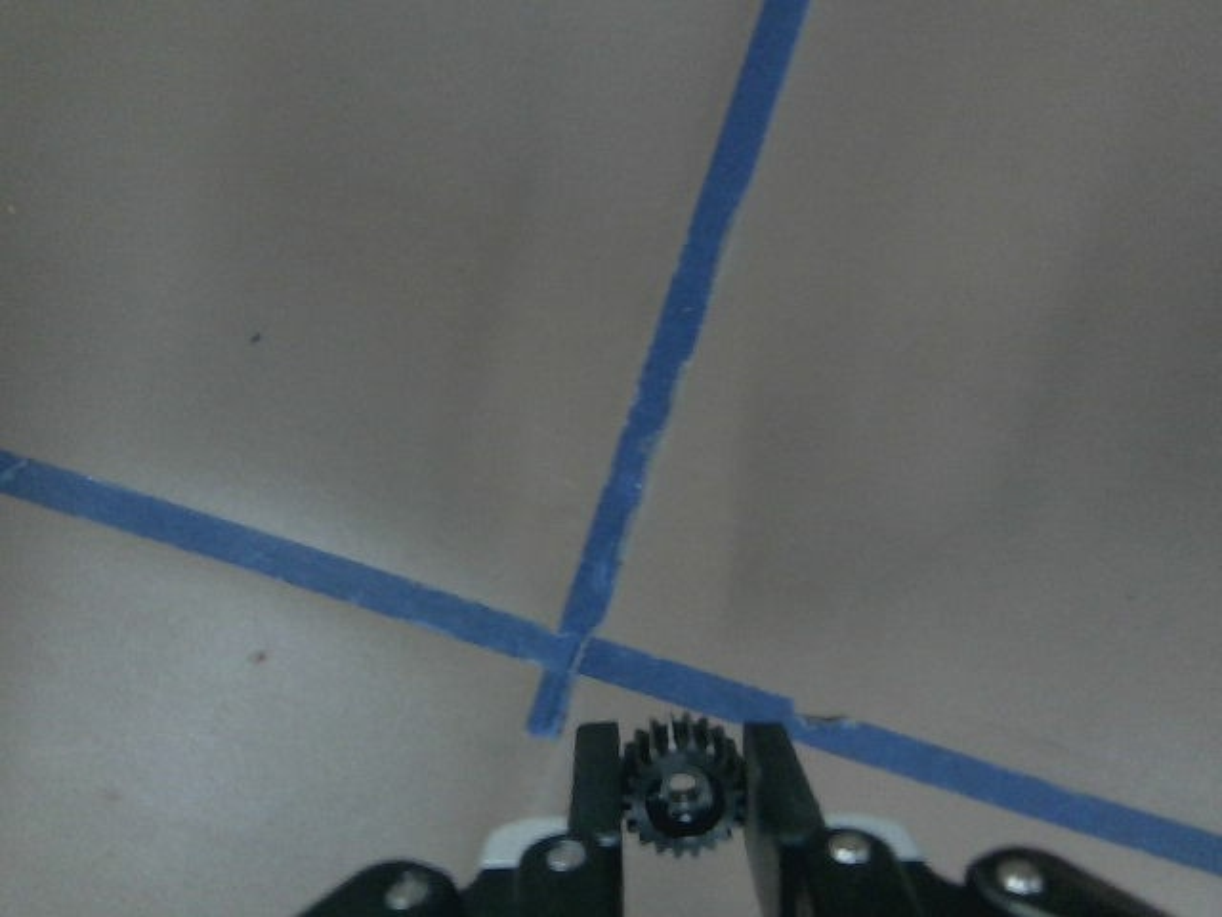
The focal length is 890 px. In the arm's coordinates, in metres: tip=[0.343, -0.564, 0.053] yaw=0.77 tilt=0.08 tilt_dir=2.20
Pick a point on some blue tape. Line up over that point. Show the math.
Blue tape: at (600, 572)
Spot straight below the gripper: (680, 779)
Gap right in the image ~ -0.015 m
Gap up in the image ~ 0.029 m
Image right, in the arm's axes = (cos(yaw), sin(yaw)) = (cos(0.77), sin(0.77)) = (0.718, 0.696)
Image up, in the arm's axes = (-sin(yaw), cos(yaw)) = (-0.696, 0.718)
Move = gap right * image right + gap up * image up = -0.015 * (0.718, 0.696) + 0.029 * (-0.696, 0.718) = (-0.031, 0.010) m
New position = tip + move = (0.343, -0.564) + (-0.031, 0.010) = (0.312, -0.554) m
Length of the move = sqrt((-0.031)**2 + 0.010**2) = 0.033 m
Lined up before moving (within 0.02 m)? 0.033 >= 0.02, so no
